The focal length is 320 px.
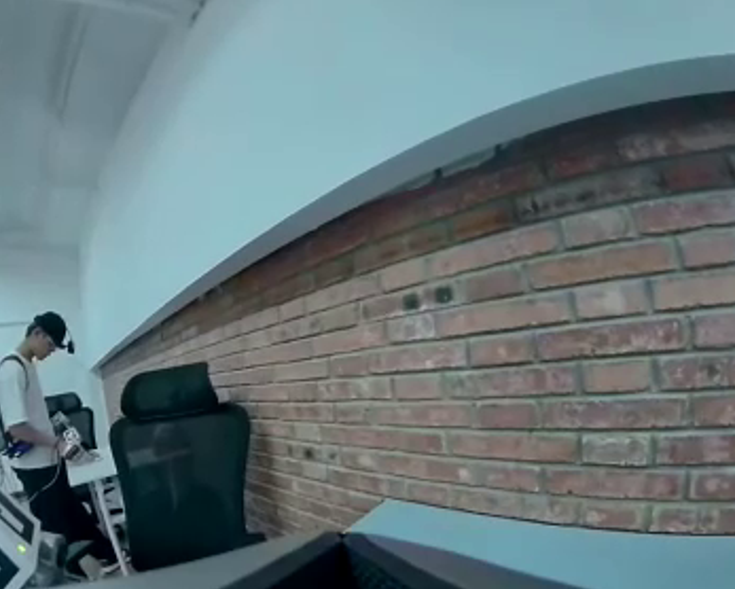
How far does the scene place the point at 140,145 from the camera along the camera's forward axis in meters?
1.599

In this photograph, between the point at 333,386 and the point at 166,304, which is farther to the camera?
the point at 166,304

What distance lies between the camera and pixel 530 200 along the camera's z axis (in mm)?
536

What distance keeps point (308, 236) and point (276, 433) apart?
0.603 metres

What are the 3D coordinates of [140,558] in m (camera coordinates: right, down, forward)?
(-0.765, 0.829, 0.672)

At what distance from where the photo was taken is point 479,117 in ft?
1.510

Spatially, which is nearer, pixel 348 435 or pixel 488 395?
pixel 488 395

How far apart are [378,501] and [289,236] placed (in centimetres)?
69.7

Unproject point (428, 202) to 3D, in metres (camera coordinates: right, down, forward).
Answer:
(0.122, -0.187, 0.655)

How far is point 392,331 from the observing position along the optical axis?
2.243 feet

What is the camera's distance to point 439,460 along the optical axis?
0.582m

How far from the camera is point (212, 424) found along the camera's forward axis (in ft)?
2.864

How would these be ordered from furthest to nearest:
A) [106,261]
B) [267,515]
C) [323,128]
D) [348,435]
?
[106,261]
[267,515]
[348,435]
[323,128]

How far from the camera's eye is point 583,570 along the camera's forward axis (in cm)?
29.7

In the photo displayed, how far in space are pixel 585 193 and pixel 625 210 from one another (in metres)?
0.069

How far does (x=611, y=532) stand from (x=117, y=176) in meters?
3.048

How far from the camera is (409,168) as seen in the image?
591 millimetres

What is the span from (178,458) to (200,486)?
0.379 ft

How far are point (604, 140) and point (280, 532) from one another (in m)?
1.357

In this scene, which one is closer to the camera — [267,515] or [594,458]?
[594,458]

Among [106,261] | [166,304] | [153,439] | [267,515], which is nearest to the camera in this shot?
[153,439]

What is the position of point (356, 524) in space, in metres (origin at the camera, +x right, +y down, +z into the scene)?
(-0.017, 0.461, 0.537)

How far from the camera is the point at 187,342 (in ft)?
4.434
